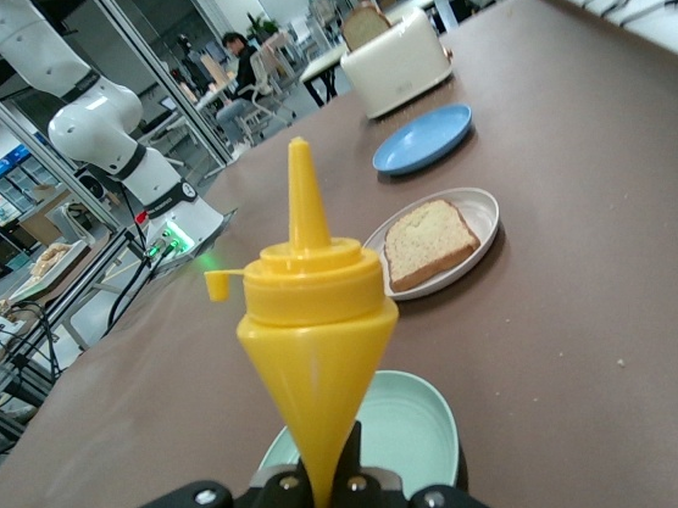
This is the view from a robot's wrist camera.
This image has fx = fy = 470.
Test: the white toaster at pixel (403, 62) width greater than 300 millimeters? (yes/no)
No
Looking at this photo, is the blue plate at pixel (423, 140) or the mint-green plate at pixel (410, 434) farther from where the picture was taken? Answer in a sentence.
Comparing the mint-green plate at pixel (410, 434) and the blue plate at pixel (423, 140), the more distant object is the blue plate.
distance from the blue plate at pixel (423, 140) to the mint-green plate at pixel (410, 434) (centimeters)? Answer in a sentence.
From the blue plate at pixel (423, 140) to the mint-green plate at pixel (410, 434) it is 60.3 centimeters.
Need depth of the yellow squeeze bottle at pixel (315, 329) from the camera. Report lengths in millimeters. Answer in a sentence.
The estimated depth of the yellow squeeze bottle at pixel (315, 329) from the camera is 112 millimeters.
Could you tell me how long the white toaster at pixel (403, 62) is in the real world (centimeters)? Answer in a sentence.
From one end to the other, the white toaster at pixel (403, 62) is roughly 22.4 centimeters.
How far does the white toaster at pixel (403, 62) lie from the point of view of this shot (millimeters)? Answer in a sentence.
The distance between the lens and the white toaster at pixel (403, 62) is 1065 millimeters.
